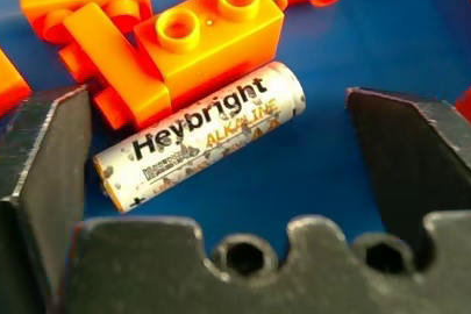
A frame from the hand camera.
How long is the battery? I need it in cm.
5.1 cm
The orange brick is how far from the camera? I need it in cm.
10.2 cm
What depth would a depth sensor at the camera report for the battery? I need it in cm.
10.4 cm
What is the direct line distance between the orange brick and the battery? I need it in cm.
2.0 cm
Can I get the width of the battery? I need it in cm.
1.4 cm
